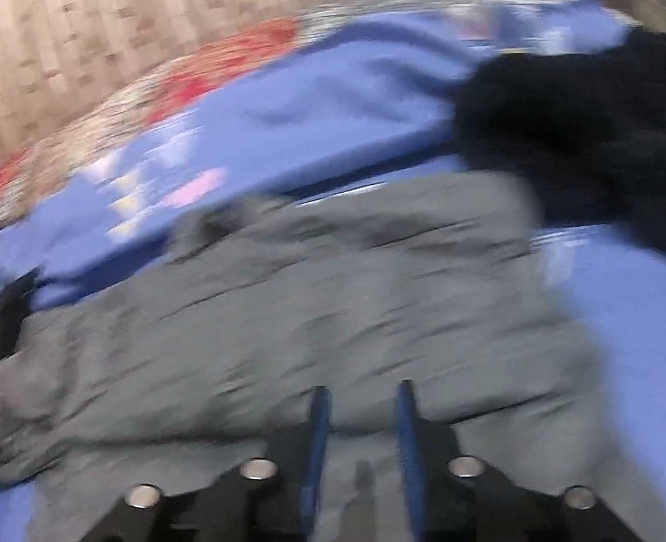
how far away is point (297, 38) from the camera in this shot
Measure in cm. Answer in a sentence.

The distance from the camera to point (297, 38) is 58 cm.

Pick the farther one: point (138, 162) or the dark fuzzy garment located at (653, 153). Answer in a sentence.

Of point (138, 162) and the dark fuzzy garment located at (653, 153), the one sitting further away is point (138, 162).

